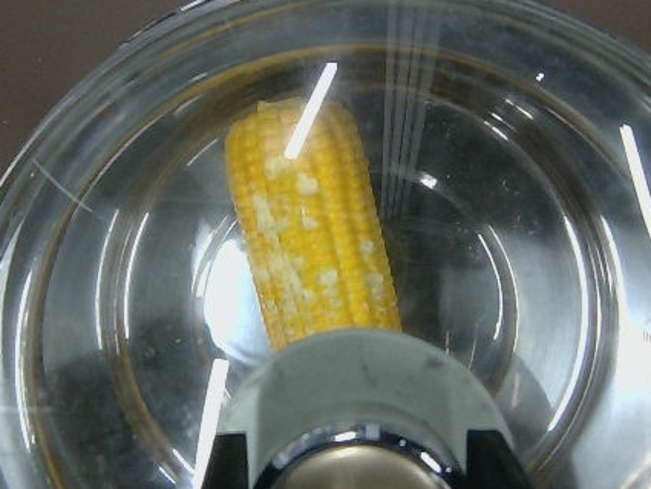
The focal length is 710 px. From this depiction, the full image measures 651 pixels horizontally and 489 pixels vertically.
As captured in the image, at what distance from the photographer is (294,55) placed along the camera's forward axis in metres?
0.219

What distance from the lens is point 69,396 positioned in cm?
24.6

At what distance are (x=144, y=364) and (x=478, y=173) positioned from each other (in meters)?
0.149

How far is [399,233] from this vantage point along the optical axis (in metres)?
0.296

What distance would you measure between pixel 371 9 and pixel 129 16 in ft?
0.529

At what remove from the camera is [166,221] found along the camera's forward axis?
0.868ft

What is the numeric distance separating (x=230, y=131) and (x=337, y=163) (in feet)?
0.128

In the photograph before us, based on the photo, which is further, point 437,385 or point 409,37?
point 409,37

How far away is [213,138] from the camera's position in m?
0.244

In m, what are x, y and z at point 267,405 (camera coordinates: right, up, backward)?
(-0.013, -0.035, -0.158)

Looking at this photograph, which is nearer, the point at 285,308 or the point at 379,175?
the point at 285,308

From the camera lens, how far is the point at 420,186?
28.5 centimetres

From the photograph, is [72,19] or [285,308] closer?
[285,308]

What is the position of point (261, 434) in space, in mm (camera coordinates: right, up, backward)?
(-14, -40, -152)

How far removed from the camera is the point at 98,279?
25.1 centimetres

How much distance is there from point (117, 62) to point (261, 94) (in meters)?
0.051

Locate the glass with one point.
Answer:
[308,229]

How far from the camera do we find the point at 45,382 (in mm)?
236
